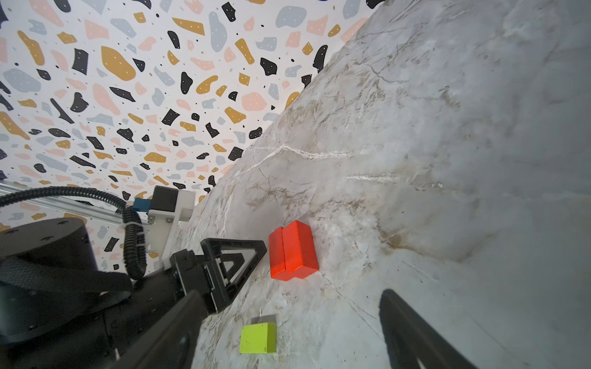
width of the red rectangular wooden block near column 298, row 249? [cm] Format: JSON
Answer: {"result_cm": 4.0}
